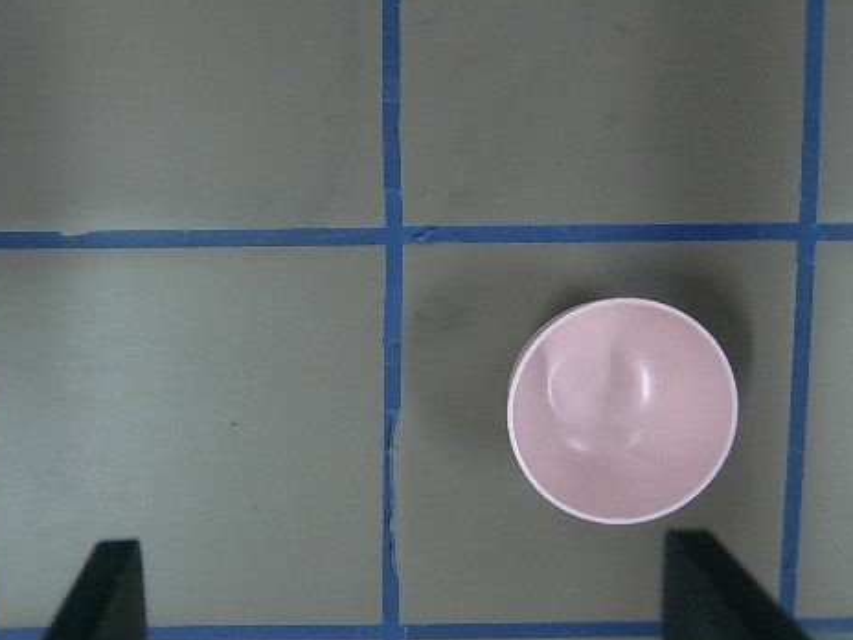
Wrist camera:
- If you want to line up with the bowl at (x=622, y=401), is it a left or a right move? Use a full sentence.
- To line up with the bowl at (x=622, y=401), the gripper must shift right.
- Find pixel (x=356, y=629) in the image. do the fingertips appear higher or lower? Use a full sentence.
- In the image, the fingertips appear higher than pixel (x=356, y=629).
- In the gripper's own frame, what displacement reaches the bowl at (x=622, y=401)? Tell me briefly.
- Go 15.0cm to the right, 6.5cm down and 32.5cm forward.
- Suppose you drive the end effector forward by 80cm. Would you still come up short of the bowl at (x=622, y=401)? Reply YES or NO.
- NO
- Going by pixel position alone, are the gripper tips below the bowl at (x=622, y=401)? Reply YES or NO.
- YES.
